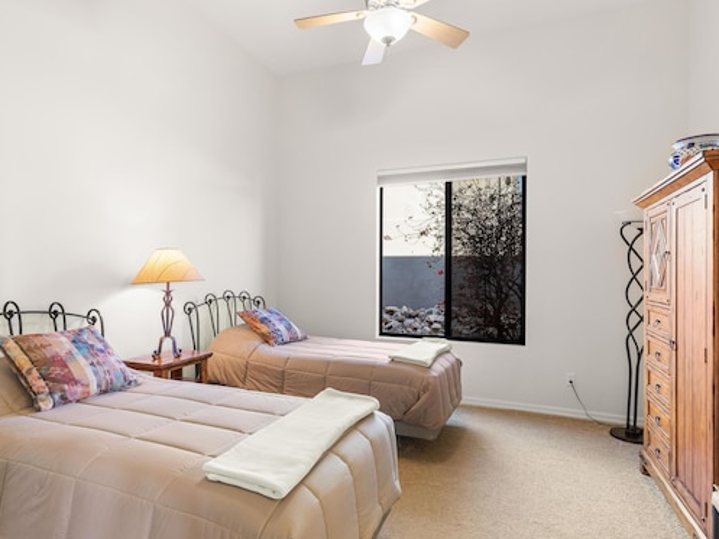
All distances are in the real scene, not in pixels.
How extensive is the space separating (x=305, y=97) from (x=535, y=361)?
3625 millimetres

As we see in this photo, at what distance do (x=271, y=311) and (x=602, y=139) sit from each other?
10.7ft

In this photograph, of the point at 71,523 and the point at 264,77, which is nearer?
the point at 71,523

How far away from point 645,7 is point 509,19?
3.47 feet

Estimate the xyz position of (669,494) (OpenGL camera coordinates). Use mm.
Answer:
(1610, -1174, -2176)

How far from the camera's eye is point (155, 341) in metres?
3.39

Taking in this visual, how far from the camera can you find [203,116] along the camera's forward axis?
388 centimetres

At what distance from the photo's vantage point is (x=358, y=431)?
1753mm

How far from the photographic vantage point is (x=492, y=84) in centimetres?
403

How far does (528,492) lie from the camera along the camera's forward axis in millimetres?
2434

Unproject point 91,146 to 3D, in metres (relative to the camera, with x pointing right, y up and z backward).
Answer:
(-1.76, 0.81, -2.91)

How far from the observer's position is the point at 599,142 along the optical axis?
3657 mm

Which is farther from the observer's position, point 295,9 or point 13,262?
point 295,9

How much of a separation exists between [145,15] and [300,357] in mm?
2814

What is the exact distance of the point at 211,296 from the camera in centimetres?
394

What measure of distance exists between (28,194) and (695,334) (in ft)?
11.7

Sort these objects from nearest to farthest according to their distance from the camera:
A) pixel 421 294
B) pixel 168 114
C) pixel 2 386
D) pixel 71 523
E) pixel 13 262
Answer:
pixel 71 523 < pixel 2 386 < pixel 13 262 < pixel 168 114 < pixel 421 294

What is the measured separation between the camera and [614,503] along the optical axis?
2301 millimetres

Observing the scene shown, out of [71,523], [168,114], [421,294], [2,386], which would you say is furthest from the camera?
[421,294]

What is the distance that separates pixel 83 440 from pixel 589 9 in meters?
4.54

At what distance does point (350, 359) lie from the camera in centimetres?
317

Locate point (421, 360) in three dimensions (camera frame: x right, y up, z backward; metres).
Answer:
(0.43, -0.64, -2.97)
